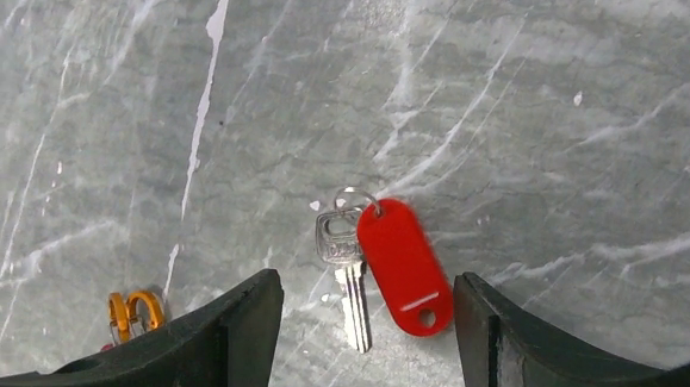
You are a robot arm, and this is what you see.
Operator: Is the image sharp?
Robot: It's a little soft, but the main objects are clear enough to make out.
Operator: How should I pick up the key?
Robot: Grip the attached tag and lift gently.
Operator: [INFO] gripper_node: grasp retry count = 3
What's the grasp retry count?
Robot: The grasp retry count is 3.
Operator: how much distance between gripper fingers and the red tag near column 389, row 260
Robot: Something like 0.8 cm.
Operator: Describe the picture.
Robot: A silver key on a ring with a red tag lies on a grey marbled surface between two dark gripper fingers, with the orange handles of something partly visible at the lower left.
